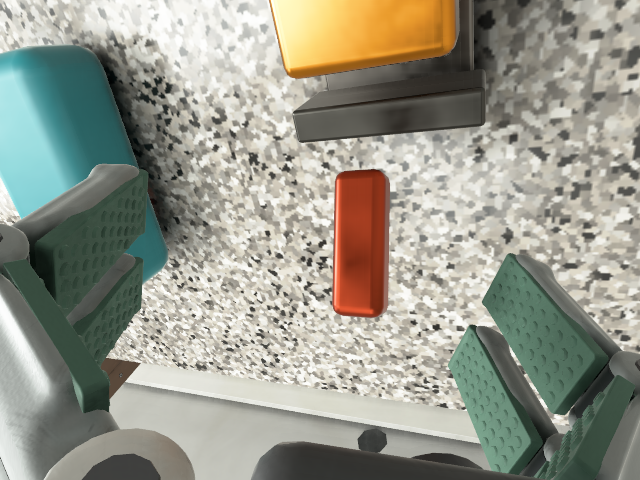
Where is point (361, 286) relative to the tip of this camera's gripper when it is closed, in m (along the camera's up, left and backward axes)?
(-0.002, -0.014, 0.002)

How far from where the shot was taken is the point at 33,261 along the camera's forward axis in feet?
0.28

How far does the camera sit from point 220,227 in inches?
11.75

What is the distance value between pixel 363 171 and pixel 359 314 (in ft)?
0.16

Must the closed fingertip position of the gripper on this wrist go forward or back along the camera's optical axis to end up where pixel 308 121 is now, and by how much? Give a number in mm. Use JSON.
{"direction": "forward", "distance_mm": 44}

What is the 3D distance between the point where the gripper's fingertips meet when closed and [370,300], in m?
0.02

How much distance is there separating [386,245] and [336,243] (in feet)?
0.06

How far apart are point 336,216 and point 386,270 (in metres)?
0.03

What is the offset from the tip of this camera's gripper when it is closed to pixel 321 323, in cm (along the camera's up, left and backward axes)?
(-5.2, -0.2, -18.3)

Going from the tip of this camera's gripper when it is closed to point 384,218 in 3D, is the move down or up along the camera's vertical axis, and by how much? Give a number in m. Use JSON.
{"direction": "up", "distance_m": 0.020}

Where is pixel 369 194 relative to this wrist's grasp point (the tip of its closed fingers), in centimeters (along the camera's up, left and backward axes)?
(2.8, -1.7, 0.1)

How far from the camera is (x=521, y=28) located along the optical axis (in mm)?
179

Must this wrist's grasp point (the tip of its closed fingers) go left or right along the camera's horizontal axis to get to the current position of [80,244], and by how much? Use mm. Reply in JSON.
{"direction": "left", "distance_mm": 51}

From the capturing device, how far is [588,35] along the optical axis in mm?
173

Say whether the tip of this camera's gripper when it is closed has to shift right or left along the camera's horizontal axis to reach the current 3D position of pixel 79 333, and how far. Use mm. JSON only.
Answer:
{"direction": "left", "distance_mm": 57}

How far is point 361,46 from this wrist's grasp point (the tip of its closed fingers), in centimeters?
8.0

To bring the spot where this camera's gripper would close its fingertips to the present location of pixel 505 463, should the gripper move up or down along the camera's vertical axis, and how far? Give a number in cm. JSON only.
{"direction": "down", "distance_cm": 4.8}

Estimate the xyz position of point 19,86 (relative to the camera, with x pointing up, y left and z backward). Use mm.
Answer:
(80, 157, -214)

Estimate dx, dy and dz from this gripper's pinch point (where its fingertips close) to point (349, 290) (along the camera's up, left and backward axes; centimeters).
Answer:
(-0.3, -1.0, 0.1)

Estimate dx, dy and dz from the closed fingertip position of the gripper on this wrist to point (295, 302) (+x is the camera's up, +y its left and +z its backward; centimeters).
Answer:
(-3.5, 1.8, -18.0)
